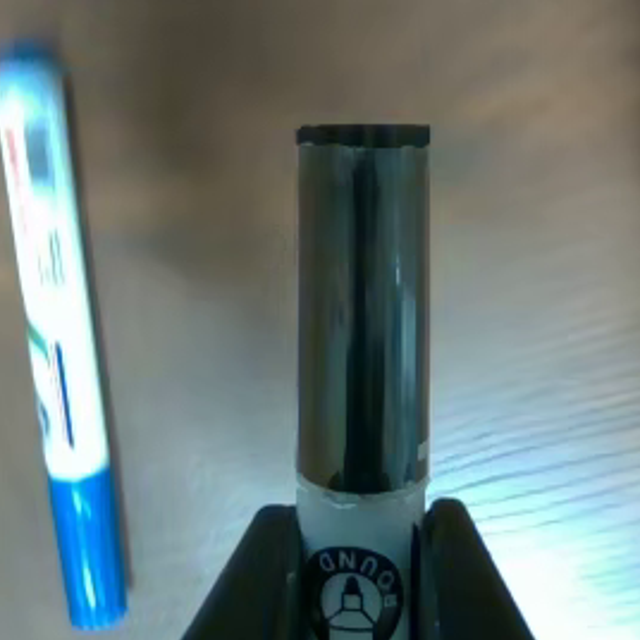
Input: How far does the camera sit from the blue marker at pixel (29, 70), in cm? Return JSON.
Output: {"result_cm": 18.9}
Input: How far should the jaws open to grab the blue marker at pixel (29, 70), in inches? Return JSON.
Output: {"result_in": 0.6}
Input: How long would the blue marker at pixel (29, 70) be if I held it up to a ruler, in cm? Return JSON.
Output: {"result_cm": 15.0}
